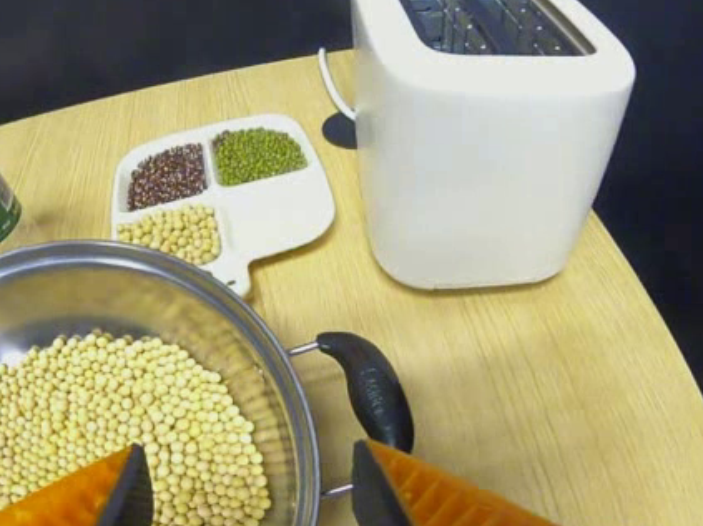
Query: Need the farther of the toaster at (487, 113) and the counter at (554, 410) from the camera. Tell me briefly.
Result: I'd go with the counter.
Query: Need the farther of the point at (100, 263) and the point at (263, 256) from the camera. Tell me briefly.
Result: I'd go with the point at (263, 256).
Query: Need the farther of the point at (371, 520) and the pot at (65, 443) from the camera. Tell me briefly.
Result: I'd go with the pot at (65, 443).
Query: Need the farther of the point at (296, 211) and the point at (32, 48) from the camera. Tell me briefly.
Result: I'd go with the point at (32, 48).
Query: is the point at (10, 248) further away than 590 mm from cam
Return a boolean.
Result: false
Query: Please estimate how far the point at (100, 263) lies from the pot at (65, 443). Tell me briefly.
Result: I'd say 116 mm.
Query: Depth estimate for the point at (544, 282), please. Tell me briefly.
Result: Somewhere near 323 mm.
